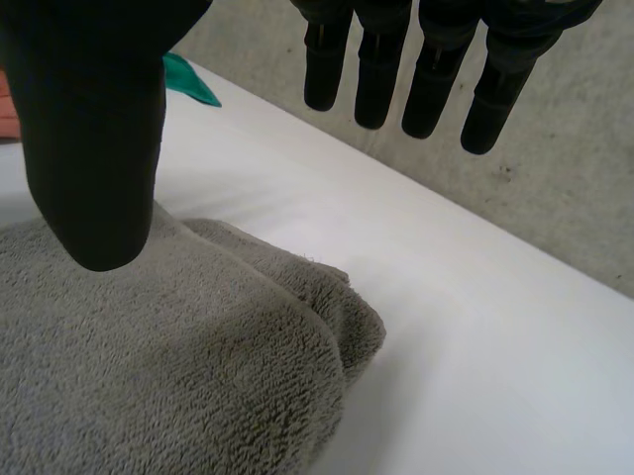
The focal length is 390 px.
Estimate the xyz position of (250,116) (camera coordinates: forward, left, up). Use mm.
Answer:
(640, 104, 194)

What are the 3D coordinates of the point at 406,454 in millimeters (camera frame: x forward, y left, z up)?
(205, -49, -117)

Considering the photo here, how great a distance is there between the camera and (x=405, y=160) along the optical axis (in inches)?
24.71

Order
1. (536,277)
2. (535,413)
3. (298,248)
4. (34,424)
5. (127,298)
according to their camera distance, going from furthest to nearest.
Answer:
1. (536,277)
2. (298,248)
3. (535,413)
4. (127,298)
5. (34,424)

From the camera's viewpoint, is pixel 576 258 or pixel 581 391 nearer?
pixel 581 391

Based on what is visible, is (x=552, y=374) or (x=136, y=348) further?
(x=552, y=374)

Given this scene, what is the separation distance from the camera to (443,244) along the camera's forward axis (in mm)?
453

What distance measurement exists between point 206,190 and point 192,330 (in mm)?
231

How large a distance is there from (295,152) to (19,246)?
15.90 inches

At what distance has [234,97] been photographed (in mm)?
700

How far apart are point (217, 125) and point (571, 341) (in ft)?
1.622

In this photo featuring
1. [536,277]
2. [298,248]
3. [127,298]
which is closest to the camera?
[127,298]

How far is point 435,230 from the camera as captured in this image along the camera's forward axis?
0.483 metres

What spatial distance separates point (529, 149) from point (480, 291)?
0.251m

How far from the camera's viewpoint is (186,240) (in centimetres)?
24.3

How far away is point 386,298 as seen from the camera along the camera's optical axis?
325mm

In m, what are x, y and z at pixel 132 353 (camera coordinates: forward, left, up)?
(0.160, 0.075, -0.049)

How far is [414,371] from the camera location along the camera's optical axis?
26.1 cm

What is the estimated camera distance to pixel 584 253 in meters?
0.519

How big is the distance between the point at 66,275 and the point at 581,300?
50.8cm

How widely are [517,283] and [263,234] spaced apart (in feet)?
0.948

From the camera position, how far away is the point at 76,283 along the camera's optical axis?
18.5 centimetres
